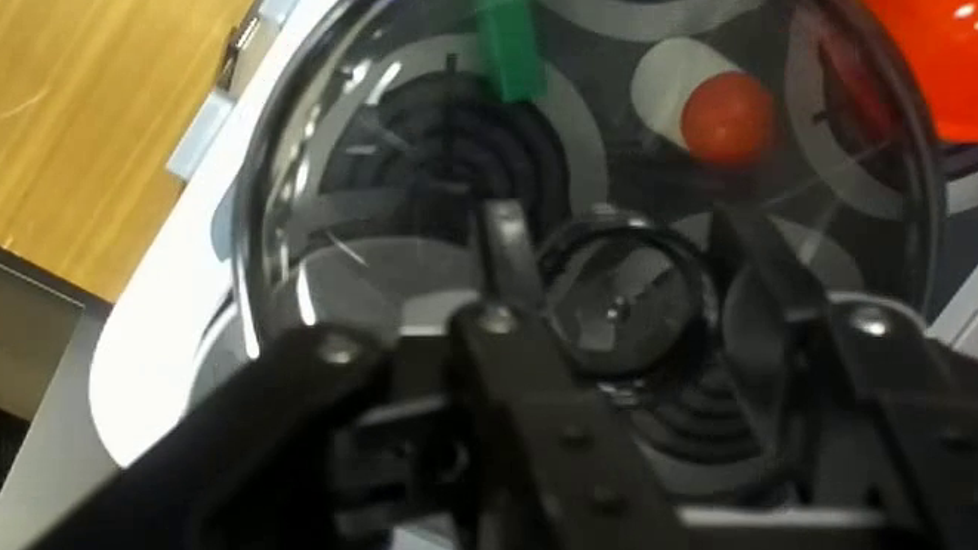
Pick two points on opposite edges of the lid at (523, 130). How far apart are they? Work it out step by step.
Real span ~ 12.2 cm
Opposite edges: (264, 111), (936, 162)
Apparent span = sqrt((936 - 264)**2 + (162 - 111)**2) = 674 px
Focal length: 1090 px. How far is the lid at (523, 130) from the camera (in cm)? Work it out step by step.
Distance = focal length * real span / apparent span = 1090 * 12.2 / 674 = 19.7 cm
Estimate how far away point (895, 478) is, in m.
0.09
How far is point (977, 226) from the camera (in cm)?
41.4
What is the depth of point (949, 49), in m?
0.35
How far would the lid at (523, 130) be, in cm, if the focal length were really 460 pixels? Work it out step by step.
Distance = focal length * real span / apparent span = 460 * 12.2 / 674 = 8.3 cm
